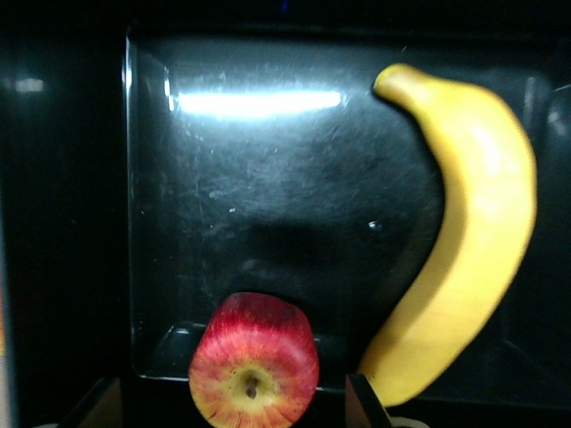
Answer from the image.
remaining stroke from the fingertips to the banana - 3.3 centimetres
TCP lateral offset to the banana - right: 11.8 centimetres
side offset from the gripper to the apple - right: 0.7 centimetres
gripper advance to level with the apple - 1.9 centimetres
